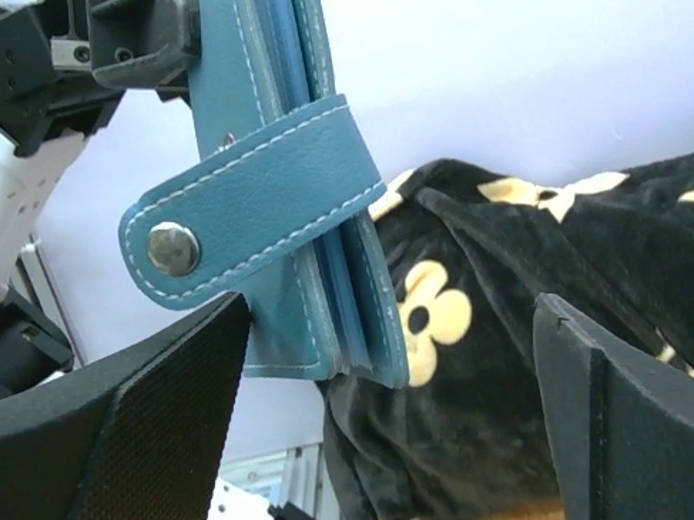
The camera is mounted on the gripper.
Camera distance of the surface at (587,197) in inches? I'd estimate 22.9 inches.
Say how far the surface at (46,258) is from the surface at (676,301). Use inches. It comes to 25.4 inches.
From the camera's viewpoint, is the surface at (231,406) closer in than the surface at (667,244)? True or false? true
